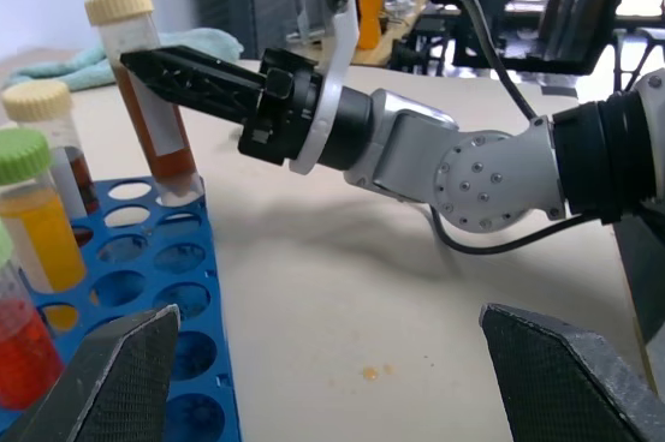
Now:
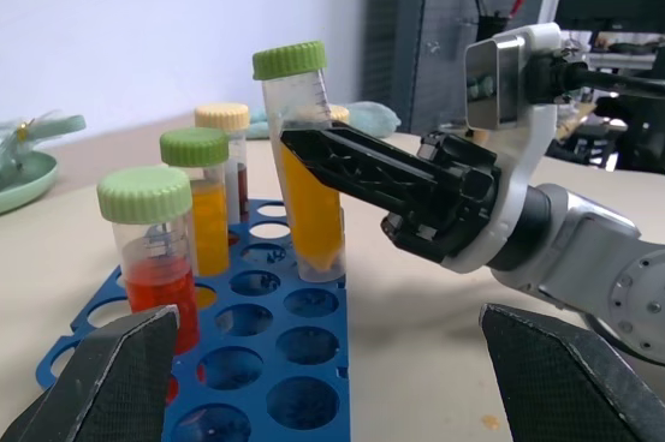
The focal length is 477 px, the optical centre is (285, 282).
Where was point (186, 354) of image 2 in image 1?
hidden
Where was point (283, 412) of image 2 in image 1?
[172, 439]
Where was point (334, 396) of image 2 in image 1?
[219, 410]
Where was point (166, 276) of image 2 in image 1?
[7, 330]
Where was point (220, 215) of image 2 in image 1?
[59, 224]
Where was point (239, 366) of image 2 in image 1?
hidden
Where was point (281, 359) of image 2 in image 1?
hidden
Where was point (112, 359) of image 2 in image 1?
on the gripper
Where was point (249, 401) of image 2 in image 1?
hidden
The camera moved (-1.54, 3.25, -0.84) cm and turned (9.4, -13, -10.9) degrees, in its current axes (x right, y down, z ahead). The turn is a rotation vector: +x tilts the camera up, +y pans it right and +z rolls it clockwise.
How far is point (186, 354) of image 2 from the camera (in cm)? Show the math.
In image 1: hidden, so can't triangulate
Depth ≈ 20.5 cm
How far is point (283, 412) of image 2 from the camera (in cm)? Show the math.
In image 1: (172, 439)
Lens distortion: small
Corrected for the turn = (172, 439) rotated by (-9.4, 13, 10.9) degrees = (242, 508)
Disparity in y = 508 − 412 = 96 px
Pixels from centre = 508 − 282 = 226 px
Depth = (focal length × move down − pixels from centre × move ahead) ÷ disparity = (477 × 3.25 − 226 × (-0.84)) ÷ 96 = (1550.25 − (-189.84)) ÷ 96 = 1740.09 ÷ 96 = 18.1 cm
